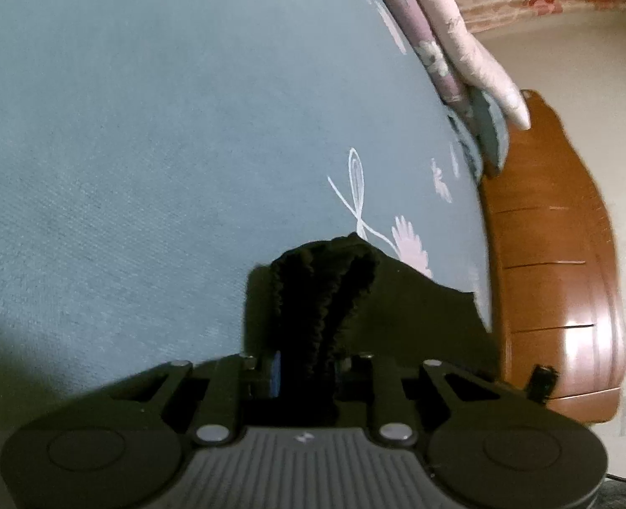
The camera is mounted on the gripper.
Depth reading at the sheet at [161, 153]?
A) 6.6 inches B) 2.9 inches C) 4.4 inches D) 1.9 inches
C
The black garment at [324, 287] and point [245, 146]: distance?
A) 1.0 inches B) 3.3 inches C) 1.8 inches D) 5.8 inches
B
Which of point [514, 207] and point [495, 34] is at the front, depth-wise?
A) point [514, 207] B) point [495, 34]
A
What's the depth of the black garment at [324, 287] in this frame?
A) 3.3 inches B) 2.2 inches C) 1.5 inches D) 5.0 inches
D
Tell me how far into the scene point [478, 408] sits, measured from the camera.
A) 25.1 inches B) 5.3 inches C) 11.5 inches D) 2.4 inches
D
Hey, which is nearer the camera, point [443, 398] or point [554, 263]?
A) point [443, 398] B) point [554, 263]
A
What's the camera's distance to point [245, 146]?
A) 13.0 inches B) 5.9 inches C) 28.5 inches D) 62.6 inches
B
